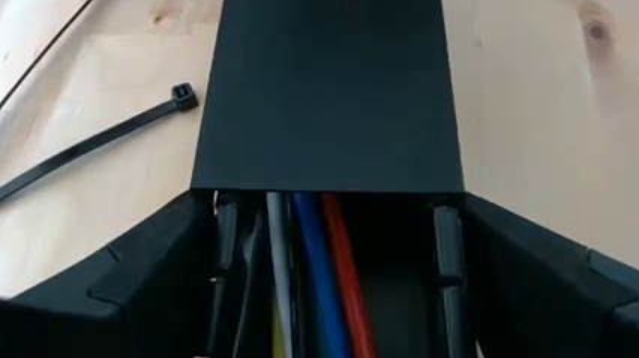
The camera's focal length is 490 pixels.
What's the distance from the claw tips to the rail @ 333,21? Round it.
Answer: 4 cm in a straight line.
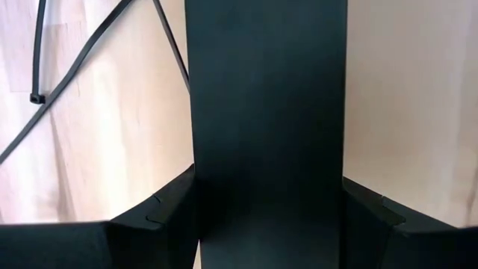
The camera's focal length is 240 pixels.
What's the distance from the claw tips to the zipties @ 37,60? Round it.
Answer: 19 cm in a straight line.
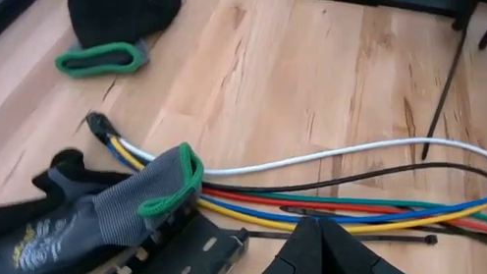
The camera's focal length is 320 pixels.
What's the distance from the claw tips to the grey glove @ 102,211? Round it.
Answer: 17 cm in a straight line.
